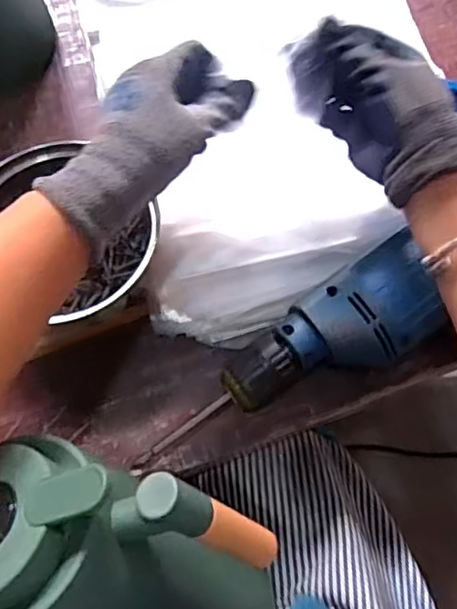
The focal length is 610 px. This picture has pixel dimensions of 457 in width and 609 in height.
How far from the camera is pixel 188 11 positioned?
1.880ft

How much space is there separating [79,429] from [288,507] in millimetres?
191

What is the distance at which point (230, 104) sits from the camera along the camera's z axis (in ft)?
1.281

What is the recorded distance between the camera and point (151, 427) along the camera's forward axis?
479mm

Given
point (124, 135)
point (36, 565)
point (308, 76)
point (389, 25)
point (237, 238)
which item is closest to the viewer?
point (36, 565)

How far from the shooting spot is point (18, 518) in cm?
31.0

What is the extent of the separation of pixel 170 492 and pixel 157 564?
0.061m

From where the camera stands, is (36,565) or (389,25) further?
(389,25)

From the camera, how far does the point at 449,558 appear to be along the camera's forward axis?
3.556 feet

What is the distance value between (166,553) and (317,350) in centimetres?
16.5

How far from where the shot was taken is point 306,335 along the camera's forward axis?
0.444m

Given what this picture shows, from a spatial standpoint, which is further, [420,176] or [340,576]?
[340,576]

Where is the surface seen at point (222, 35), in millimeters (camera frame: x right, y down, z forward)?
(-7, -263, 563)

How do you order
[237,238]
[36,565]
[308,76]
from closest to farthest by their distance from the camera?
[36,565]
[308,76]
[237,238]

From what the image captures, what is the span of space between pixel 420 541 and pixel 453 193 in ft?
2.973

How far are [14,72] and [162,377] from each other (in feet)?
1.106

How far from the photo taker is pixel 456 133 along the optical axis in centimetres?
35.9

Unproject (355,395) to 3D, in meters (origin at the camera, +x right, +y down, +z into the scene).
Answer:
(0.100, 0.070, 0.491)

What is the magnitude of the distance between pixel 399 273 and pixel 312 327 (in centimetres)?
7.8

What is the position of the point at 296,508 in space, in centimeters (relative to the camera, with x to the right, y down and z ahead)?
(5.8, 17.0, 54.0)

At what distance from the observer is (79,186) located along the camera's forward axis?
12.81 inches

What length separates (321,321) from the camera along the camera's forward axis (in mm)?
440

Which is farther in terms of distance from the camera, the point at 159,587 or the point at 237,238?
the point at 237,238
